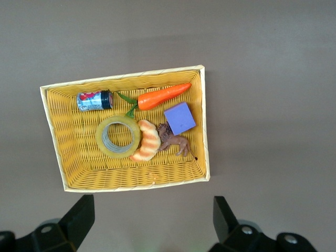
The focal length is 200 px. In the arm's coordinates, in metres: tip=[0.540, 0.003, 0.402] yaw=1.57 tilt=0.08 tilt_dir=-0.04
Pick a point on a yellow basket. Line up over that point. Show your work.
Yellow basket: pixel (126, 78)
Going straight down, the gripper lands at: (164, 120)
Error right in the image: about -0.085 m
Error up in the image: about 0.111 m
Image right, in the arm's axes = (cos(yaw), sin(yaw)) = (cos(1.57), sin(1.57)) = (0.001, 1.000)
Image up, in the arm's axes = (-sin(yaw), cos(yaw)) = (-1.000, 0.001)
Move = error right * image right + error up * image up = -0.085 * (0.001, 1.000) + 0.111 * (-1.000, 0.001) = (-0.111, -0.085) m
Target = tip + move = (0.540, 0.003) + (-0.111, -0.085) = (0.429, -0.082) m
Length of the move = sqrt((-0.111)^2 + (-0.085)^2) = 0.140 m
Lined up already (within 0.02 m)? 0.140 >= 0.02, so no
